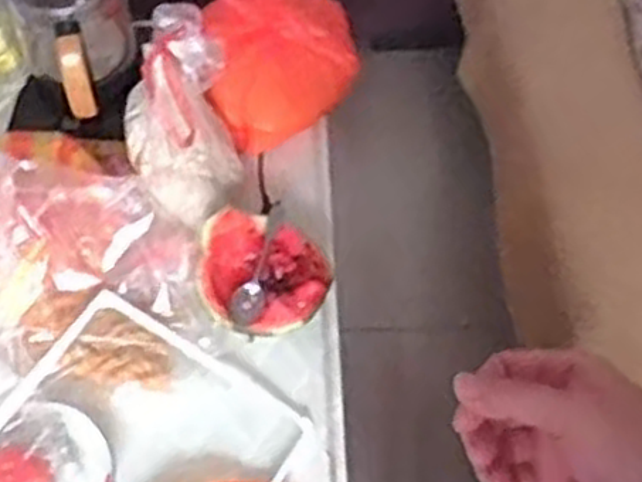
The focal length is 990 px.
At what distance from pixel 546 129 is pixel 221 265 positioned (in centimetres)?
47.3

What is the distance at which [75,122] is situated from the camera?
1.279 m

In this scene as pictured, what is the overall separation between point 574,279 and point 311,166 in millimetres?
359

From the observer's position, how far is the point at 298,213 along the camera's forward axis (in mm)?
1256

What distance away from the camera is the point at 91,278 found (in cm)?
115.5

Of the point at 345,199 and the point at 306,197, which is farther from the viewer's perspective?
the point at 345,199

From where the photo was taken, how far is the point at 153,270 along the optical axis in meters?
1.178

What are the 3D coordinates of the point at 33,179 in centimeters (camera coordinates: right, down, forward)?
(-34.7, -7.5, 117.1)

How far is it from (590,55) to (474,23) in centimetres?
23.3

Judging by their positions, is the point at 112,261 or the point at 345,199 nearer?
the point at 112,261

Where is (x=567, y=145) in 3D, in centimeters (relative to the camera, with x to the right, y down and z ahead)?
(31.0, -12.1, 131.0)

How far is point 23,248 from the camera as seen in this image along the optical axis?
1.087m

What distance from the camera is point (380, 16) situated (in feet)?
6.040

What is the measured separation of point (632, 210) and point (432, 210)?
1.253 feet

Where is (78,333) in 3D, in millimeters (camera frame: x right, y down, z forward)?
(-276, 105, 1105)

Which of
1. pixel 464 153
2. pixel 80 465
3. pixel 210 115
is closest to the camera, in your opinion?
pixel 80 465

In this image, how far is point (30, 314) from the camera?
1.109m

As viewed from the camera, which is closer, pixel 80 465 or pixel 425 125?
pixel 80 465

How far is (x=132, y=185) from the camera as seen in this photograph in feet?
3.847

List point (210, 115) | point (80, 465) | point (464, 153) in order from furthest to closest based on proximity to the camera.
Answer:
point (464, 153) → point (210, 115) → point (80, 465)

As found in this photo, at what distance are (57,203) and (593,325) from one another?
675 millimetres

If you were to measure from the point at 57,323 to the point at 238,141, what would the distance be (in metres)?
0.329

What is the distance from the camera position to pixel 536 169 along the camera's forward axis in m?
1.314
